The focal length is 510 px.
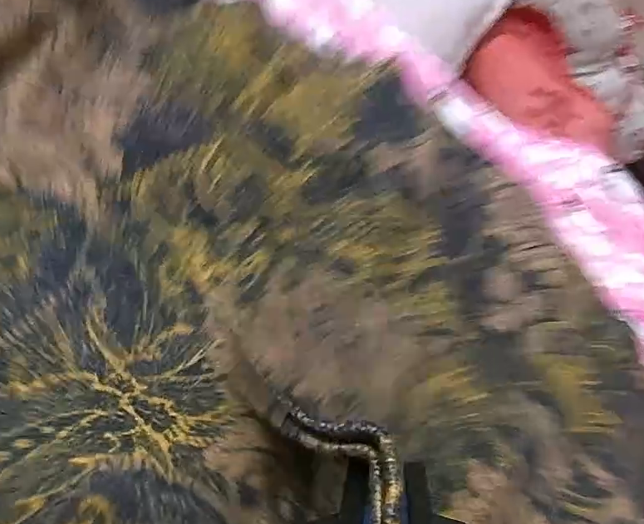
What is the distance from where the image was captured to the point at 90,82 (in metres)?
0.178

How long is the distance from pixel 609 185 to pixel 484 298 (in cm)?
38.1

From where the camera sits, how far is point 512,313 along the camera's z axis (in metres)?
0.246

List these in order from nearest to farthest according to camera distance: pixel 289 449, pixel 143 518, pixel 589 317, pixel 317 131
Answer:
pixel 143 518 < pixel 289 449 < pixel 317 131 < pixel 589 317

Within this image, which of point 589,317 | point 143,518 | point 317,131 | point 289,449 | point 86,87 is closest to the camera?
point 143,518

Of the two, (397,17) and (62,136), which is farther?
(397,17)

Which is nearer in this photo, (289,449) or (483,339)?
(289,449)

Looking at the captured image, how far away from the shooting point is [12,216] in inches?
5.59

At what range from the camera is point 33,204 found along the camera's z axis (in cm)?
14.9

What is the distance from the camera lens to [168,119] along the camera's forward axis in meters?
0.189

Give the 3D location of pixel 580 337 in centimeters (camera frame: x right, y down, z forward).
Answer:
(14.5, 3.9, 26.0)

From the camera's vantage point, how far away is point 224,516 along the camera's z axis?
125mm

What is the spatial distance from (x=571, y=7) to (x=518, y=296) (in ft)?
2.863

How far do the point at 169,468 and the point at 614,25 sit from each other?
3.795ft

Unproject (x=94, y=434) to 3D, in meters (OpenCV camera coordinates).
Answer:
(-0.062, 0.043, 0.122)

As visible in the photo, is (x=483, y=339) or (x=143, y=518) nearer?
(x=143, y=518)

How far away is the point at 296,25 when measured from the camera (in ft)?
0.867

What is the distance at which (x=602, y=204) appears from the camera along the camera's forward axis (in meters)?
0.485

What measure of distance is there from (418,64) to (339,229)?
260mm

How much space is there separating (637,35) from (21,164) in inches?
55.42

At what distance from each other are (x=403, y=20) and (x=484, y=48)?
19.1cm

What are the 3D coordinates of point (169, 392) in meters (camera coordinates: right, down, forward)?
(-0.045, 0.036, 0.141)

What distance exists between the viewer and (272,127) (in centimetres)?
20.8
